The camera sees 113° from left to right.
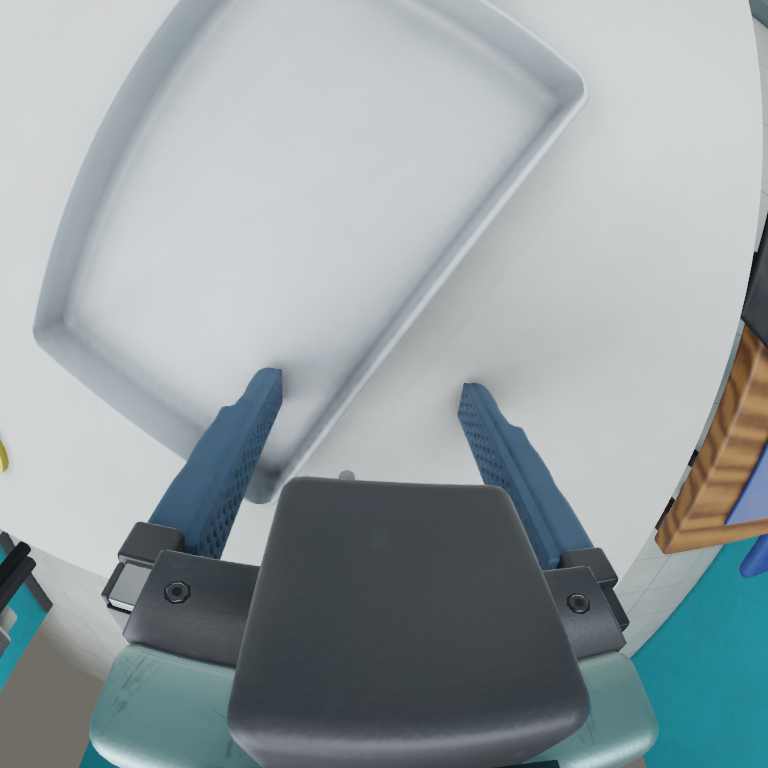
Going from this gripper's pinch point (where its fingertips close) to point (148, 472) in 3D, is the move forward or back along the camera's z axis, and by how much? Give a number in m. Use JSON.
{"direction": "forward", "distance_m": 0.027}

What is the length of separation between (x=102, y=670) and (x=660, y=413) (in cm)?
513.2

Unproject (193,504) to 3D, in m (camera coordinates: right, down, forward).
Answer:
(-0.045, 0.029, 0.081)

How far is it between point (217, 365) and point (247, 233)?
6.1 cm

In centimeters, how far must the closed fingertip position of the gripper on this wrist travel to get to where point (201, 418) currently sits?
8.6

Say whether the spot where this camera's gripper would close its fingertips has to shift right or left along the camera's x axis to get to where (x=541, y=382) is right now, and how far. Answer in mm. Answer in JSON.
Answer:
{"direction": "right", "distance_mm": 77}

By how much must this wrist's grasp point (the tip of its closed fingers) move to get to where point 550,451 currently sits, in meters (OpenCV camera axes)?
(0.090, 0.030, 0.014)

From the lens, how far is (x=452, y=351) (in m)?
0.16

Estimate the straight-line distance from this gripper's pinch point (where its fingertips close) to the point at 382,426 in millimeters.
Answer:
19

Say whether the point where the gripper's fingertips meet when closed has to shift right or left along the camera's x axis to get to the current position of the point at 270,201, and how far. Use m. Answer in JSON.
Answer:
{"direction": "left", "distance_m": 0.040}

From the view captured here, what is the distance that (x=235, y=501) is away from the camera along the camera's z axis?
3.95 inches

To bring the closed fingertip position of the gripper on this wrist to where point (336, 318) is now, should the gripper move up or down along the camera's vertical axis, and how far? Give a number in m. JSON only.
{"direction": "up", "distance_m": 0.031}

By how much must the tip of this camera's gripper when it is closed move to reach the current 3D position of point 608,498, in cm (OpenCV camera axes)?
(13.8, 6.4, 2.7)

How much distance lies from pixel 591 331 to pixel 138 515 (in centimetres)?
28.4

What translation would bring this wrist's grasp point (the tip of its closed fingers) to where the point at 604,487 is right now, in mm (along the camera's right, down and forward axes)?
(132, 55, 24)

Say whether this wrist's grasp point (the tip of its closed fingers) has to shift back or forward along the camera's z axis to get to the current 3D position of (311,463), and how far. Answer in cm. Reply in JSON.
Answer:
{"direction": "forward", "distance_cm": 1.9}

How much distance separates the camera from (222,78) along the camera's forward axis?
11.5 centimetres

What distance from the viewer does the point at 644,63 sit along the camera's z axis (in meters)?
0.10

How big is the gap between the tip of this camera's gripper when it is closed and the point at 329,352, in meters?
0.03

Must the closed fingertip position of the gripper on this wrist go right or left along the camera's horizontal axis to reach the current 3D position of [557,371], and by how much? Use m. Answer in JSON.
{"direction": "right", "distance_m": 0.085}
